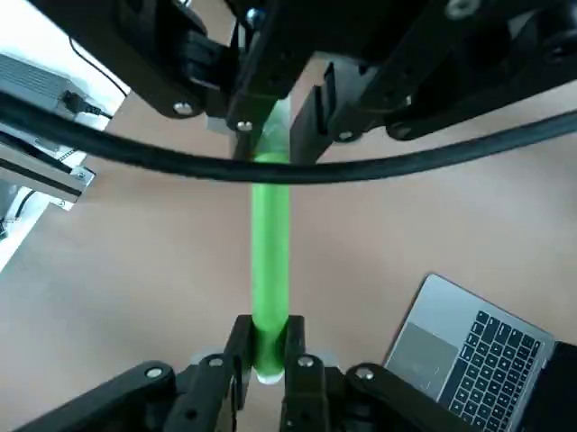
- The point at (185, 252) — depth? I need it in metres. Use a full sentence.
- The depth of the point at (185, 252) is 0.573 m.
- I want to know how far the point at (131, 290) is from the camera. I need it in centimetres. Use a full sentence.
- The estimated depth of the point at (131, 290) from the camera is 56.5 cm.
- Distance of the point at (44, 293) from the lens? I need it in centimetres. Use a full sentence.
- The estimated depth of the point at (44, 293) from the camera is 57.0 cm.
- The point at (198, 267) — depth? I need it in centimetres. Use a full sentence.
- The point at (198, 267) appears at a camera distance of 56.8 cm.
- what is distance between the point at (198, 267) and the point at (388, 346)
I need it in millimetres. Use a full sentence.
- The vector from the point at (198, 267) to the point at (388, 346) has a length of 322 mm.
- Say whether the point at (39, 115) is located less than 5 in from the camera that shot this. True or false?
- True.
